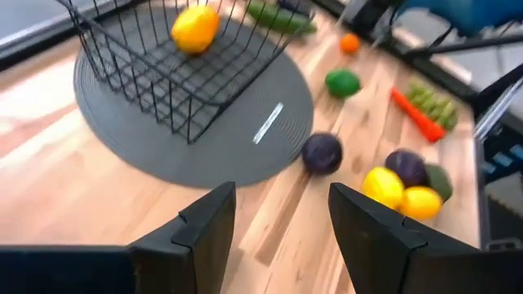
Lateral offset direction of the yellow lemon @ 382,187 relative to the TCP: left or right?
Right
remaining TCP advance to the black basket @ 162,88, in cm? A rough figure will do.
Roughly 30 cm
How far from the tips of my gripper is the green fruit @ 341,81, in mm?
Roughly 431 mm
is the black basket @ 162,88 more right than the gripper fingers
No
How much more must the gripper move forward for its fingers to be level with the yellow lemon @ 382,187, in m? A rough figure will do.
Roughly 0.25 m
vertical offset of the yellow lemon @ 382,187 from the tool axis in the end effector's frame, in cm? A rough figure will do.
Down: 13 cm
